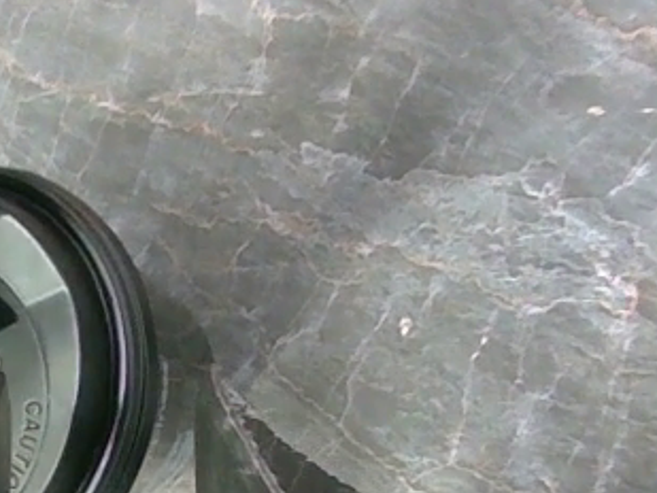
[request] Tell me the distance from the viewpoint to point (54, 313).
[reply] 154 millimetres
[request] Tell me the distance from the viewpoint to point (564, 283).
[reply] 259 millimetres
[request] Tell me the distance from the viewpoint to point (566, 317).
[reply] 257 millimetres
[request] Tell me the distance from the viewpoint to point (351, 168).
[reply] 273 millimetres
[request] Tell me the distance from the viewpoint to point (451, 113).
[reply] 271 millimetres
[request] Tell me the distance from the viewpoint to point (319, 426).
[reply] 262 millimetres
